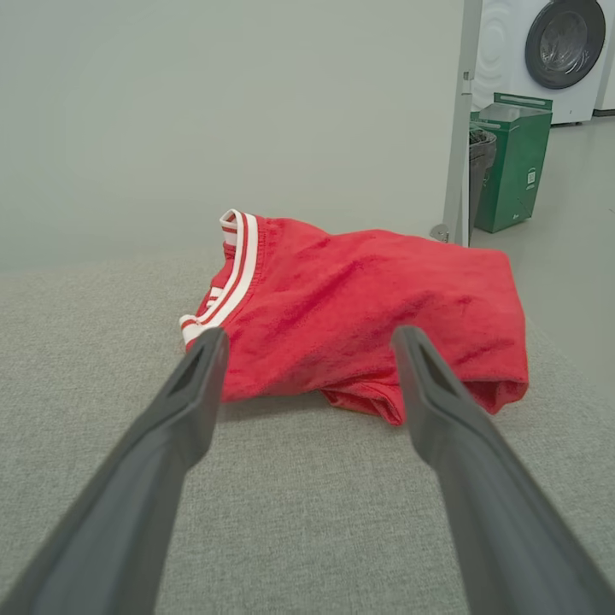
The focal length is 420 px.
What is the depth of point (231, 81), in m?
0.608
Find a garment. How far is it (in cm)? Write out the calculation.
Pixel: (316, 291)
Endpoints: (202, 301), (524, 346)
Span in pixels = √((524 − 202)² + (346 − 301)²) = 325 px
Actual span ≈ 18.9 cm
Distance = focal length × actual span ÷ span in pixels = 420 × 18.9 ÷ 325 = 24.4 cm
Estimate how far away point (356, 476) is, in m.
0.208
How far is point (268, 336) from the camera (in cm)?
23.7
